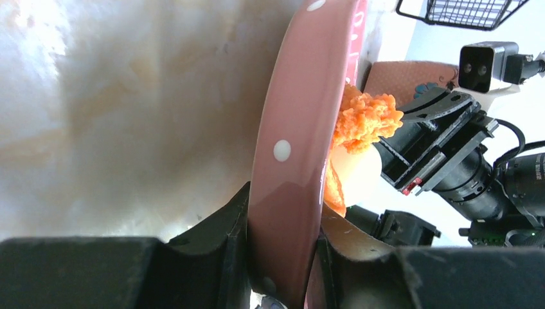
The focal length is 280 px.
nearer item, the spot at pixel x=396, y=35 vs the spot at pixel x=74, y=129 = The spot at pixel x=74, y=129.
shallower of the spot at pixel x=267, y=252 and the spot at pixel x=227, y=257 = The spot at pixel x=227, y=257.
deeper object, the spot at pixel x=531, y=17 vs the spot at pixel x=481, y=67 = The spot at pixel x=531, y=17.
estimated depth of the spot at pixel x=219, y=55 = 124 millimeters.
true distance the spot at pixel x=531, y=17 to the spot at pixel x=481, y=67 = 419 millimeters.
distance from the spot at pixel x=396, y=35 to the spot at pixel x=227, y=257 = 469 millimeters.
